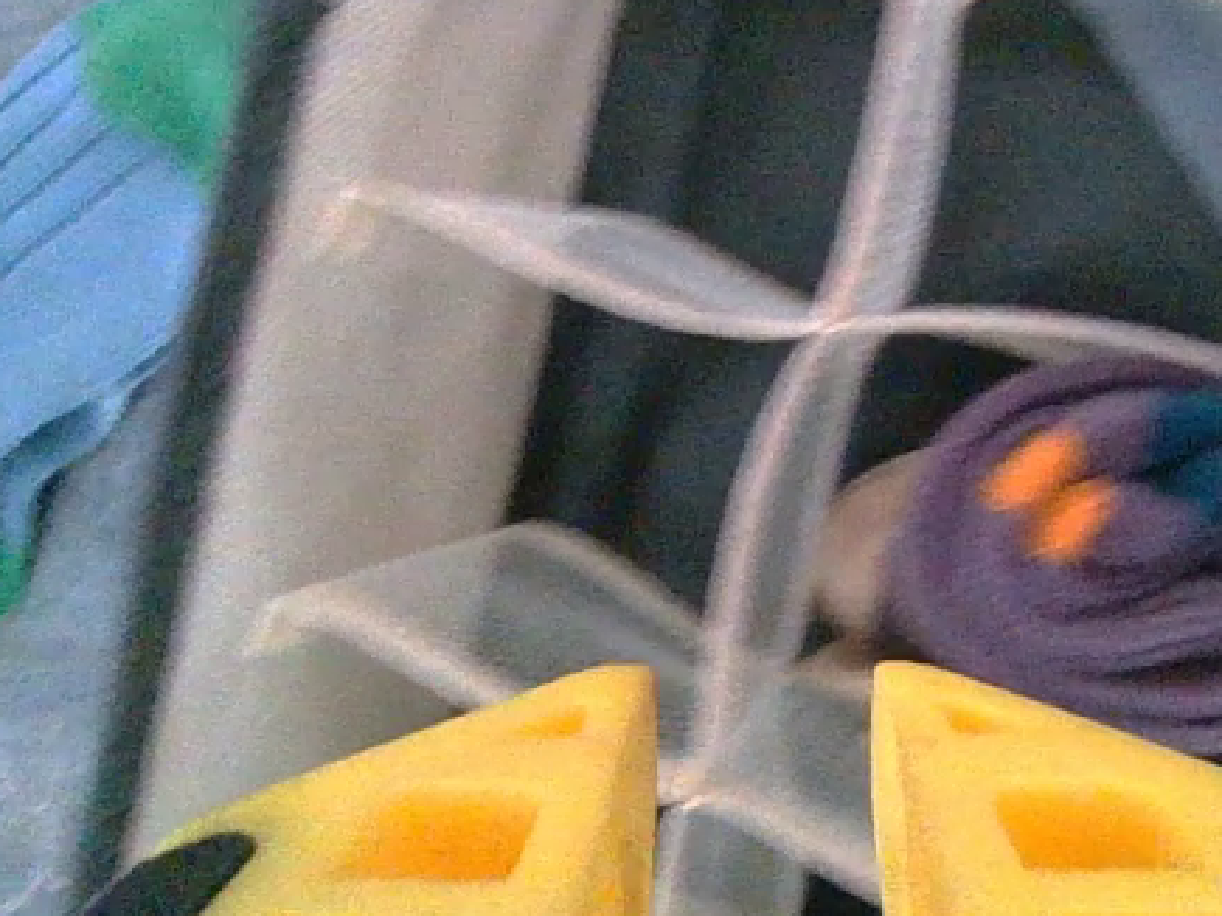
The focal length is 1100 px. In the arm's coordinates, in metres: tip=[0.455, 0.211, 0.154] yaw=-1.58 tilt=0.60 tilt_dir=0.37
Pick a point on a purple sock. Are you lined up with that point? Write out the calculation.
Purple sock: pixel (1144, 566)
Where the gripper would land, going straight down: (923, 540)
Gap right in the image ≈ 0.035 m
Gap up in the image ≈ 0.007 m (as if seen from straight overhead; perspective puts the point's pixel below the landing spot)
Image right, in the arm's axes = (cos(yaw), sin(yaw)) = (cos(-1.58), sin(-1.58)) = (-0.009, -1.000)
Image up, in the arm's axes = (-sin(yaw), cos(yaw)) = (1.000, -0.009)
Move = gap right × image right + gap up × image up = 0.035 × (-0.009, -1.000) + 0.007 × (1.000, -0.009) = (0.007, -0.035) m
New position = tip + move = (0.455, 0.211) + (0.007, -0.035) = (0.462, 0.176) m
Distance to move = √(0.007² + (-0.035)²) = 0.036 m
Lined up (within 0.02 m)? 0.036 ≥ 0.02, so no
